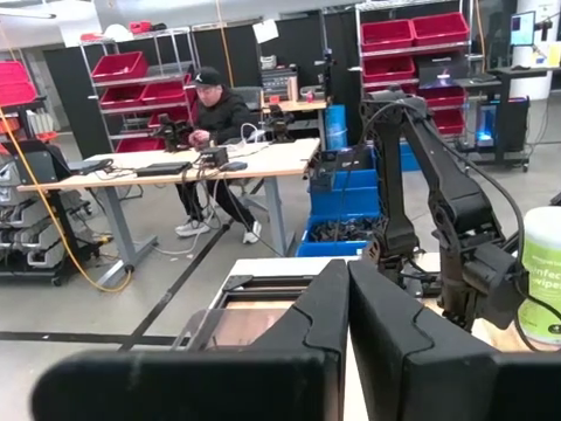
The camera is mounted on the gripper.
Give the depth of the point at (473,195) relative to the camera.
51.2 cm

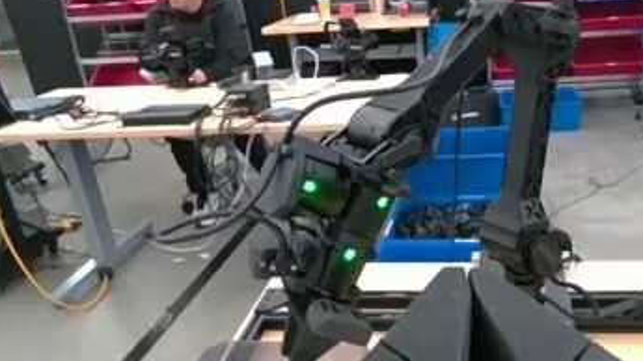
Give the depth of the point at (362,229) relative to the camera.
58.1 cm

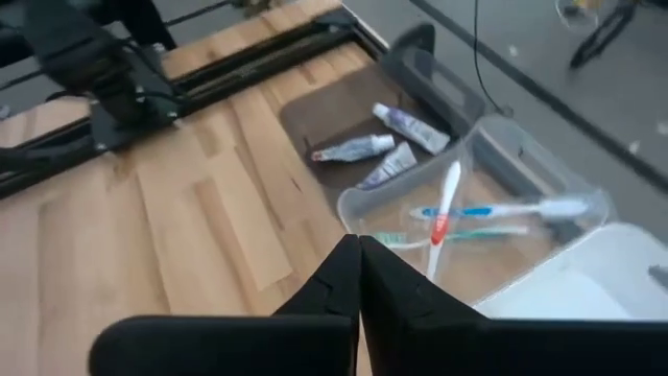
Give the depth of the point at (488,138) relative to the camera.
35.7 cm

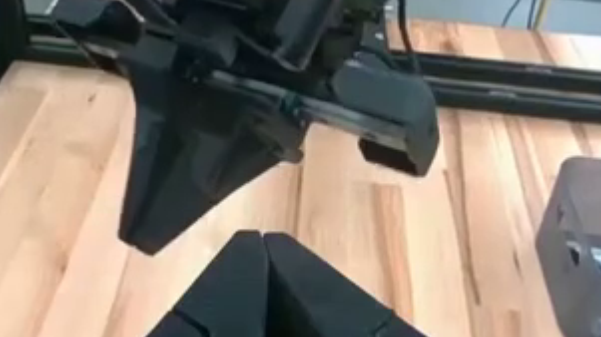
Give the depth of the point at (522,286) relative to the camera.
55.5 cm

